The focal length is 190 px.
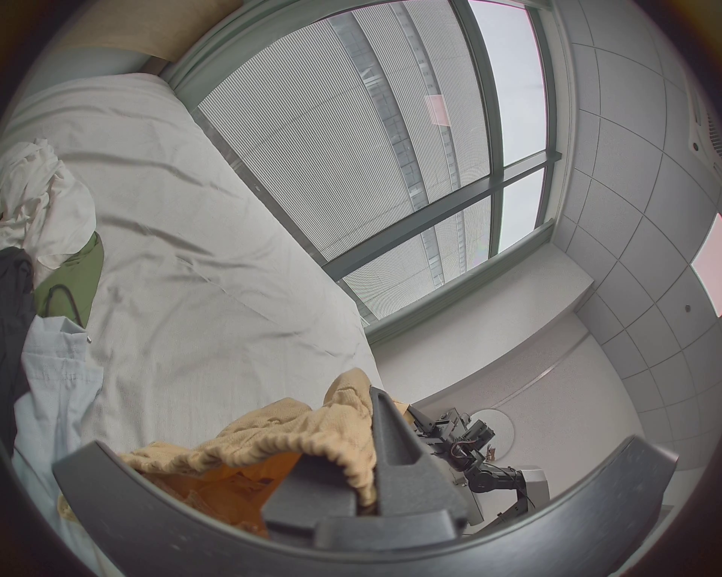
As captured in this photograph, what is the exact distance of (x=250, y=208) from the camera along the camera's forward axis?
76.1cm

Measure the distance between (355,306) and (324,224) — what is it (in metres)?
0.726

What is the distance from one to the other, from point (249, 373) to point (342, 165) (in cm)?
116.3

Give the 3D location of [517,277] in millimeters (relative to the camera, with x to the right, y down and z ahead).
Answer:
(1836, -133, 1905)

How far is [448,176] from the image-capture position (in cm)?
128.4

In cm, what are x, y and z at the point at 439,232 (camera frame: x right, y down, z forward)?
(66.6, -47.4, 154.6)

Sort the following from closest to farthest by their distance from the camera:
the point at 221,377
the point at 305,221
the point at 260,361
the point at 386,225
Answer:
the point at 221,377
the point at 260,361
the point at 305,221
the point at 386,225

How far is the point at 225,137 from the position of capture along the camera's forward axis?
0.718 metres

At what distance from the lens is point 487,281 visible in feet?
6.584

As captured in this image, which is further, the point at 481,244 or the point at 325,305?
the point at 481,244

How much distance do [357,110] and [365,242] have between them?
0.908 m

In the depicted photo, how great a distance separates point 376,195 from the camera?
49.51 inches

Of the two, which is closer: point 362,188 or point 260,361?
point 260,361

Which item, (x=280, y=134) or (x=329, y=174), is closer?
(x=280, y=134)

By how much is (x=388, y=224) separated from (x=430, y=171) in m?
0.503

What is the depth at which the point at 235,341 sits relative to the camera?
0.383 m

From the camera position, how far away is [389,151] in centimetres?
106.2

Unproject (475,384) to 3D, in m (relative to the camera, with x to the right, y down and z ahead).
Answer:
(1.449, 1.213, 2.088)

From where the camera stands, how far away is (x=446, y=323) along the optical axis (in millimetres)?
2040

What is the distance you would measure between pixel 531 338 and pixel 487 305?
61.7 cm

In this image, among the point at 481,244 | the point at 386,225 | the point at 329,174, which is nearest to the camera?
the point at 329,174

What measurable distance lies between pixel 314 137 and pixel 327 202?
40.9 cm

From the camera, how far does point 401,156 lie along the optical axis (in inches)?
43.43
